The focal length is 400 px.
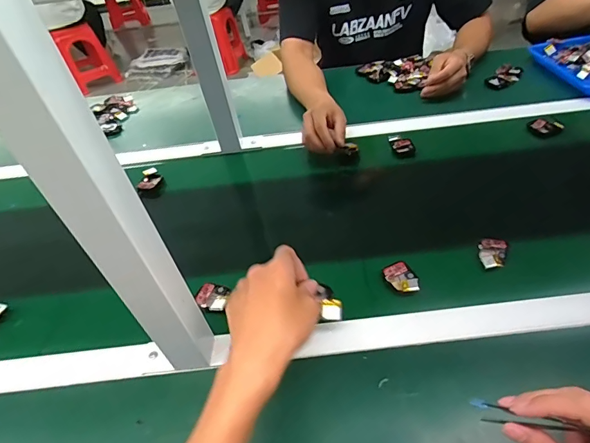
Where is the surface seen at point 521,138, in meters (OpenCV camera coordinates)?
(0.434, -0.158, 0.732)

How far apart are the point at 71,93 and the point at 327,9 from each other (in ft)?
2.779

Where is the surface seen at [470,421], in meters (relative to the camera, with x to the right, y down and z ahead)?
(0.175, 0.199, 0.385)

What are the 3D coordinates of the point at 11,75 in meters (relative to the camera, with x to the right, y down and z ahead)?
(-0.155, -0.081, 0.235)

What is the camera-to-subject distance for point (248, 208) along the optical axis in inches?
35.08

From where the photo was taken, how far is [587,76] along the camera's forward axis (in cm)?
80.4

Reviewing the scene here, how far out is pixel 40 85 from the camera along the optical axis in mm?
244

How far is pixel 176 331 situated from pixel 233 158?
45.9 centimetres

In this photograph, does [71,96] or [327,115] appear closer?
[71,96]

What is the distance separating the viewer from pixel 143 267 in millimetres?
344

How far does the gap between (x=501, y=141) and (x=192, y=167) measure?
598 millimetres

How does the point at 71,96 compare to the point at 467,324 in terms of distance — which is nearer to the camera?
the point at 71,96

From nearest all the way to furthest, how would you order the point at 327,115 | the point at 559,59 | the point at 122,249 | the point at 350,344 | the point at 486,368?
1. the point at 122,249
2. the point at 486,368
3. the point at 350,344
4. the point at 327,115
5. the point at 559,59

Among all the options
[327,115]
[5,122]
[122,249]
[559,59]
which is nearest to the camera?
[5,122]

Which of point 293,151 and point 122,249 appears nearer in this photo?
point 122,249

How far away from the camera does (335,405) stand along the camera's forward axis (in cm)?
41.5

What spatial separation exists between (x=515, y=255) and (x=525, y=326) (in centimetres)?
15.3

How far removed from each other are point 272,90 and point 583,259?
72.5 centimetres

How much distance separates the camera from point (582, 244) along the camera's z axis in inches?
19.95

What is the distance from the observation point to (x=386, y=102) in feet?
2.980

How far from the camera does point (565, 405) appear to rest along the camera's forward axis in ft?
0.873

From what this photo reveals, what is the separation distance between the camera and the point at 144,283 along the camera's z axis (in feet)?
1.175

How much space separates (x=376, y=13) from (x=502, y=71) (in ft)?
1.161
